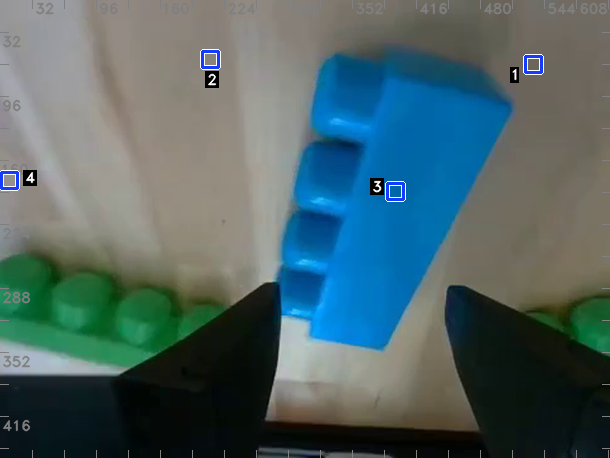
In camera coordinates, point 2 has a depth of 5.9 inches.
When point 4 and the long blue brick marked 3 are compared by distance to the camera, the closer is the long blue brick marked 3.
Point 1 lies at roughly 5.6 inches from the camera.
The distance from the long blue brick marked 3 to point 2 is 3.2 inches.
